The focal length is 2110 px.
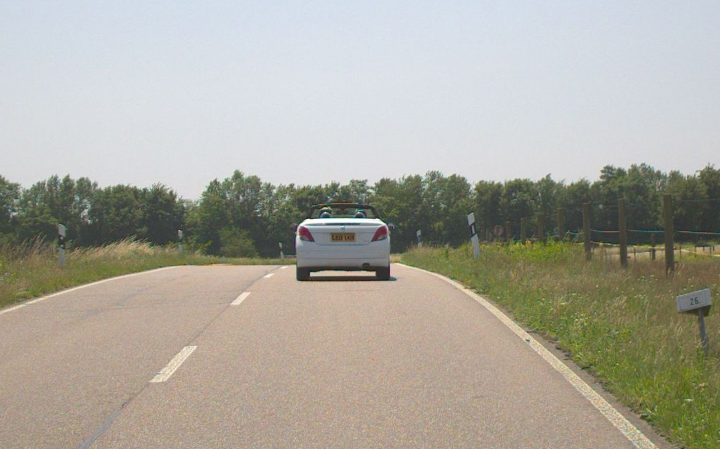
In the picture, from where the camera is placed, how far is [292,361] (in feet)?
57.5

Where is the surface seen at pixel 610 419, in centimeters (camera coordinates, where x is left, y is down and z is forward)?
(-157, 121, 1323)

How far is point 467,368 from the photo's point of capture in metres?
16.8

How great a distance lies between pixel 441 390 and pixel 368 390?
1.72 feet

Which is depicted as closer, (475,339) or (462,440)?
(462,440)

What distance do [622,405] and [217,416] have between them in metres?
2.74

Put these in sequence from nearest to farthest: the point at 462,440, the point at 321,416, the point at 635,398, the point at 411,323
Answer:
the point at 462,440 → the point at 321,416 → the point at 635,398 → the point at 411,323

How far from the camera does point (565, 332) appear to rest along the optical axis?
68.0 ft

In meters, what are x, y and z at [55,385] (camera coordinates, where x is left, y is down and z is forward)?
(2.25, 1.19, 15.65)

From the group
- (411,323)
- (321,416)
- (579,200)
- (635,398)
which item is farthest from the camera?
(579,200)

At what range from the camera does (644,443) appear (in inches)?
476

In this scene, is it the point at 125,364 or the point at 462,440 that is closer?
the point at 462,440

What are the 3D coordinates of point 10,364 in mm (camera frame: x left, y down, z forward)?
(2946, 1173, 17791)

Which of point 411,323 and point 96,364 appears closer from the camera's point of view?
point 96,364

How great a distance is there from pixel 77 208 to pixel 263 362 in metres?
24.8

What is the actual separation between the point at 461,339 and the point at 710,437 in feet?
26.6

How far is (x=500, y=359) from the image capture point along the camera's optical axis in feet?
58.1

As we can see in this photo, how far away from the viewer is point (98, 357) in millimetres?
18277

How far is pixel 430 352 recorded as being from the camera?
732 inches

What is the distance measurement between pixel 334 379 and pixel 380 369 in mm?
992

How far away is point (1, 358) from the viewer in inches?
726

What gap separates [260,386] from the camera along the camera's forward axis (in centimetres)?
1545

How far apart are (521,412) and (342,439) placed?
5.97ft
